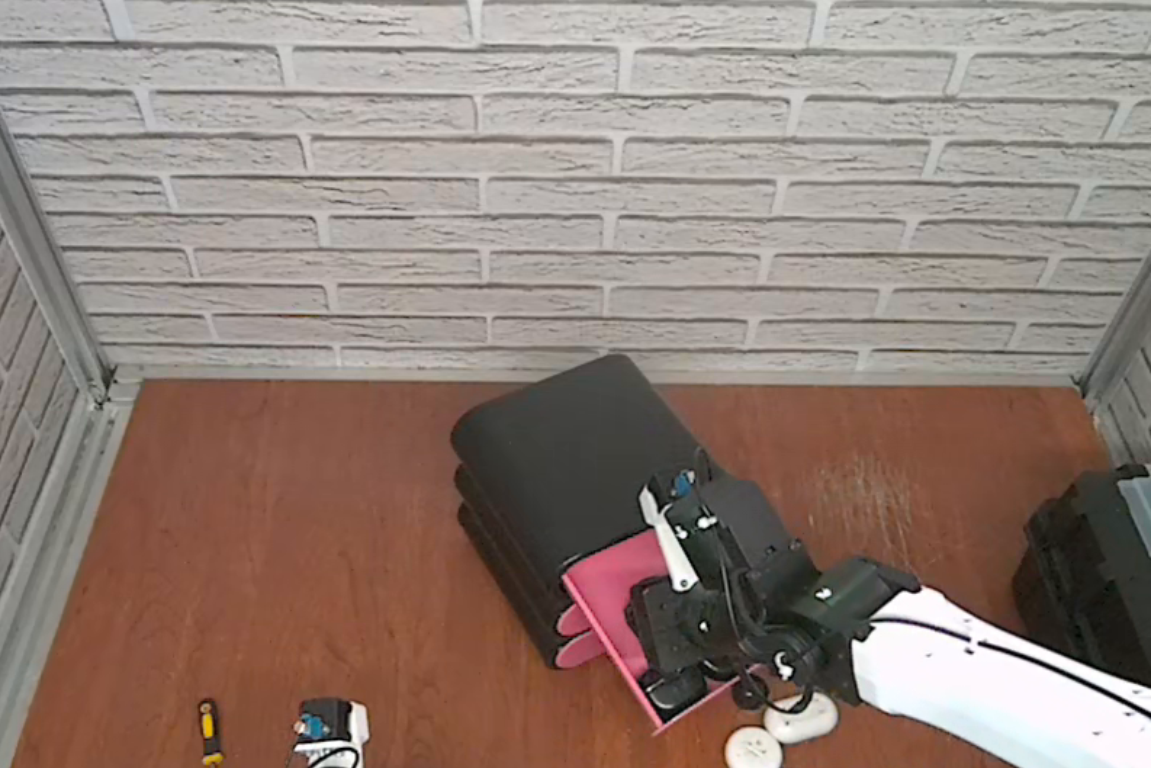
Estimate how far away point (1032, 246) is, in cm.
113.2
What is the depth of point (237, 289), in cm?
117.7
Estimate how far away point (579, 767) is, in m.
0.932
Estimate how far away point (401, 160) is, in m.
1.046
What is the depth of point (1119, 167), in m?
1.052
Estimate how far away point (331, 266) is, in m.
1.152
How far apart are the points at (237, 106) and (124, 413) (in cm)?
40.0
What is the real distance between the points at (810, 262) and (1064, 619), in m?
0.461
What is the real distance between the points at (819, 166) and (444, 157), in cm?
37.6
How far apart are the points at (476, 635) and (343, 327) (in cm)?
41.8
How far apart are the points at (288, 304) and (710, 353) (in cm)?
49.3
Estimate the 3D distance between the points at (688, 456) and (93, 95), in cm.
65.6
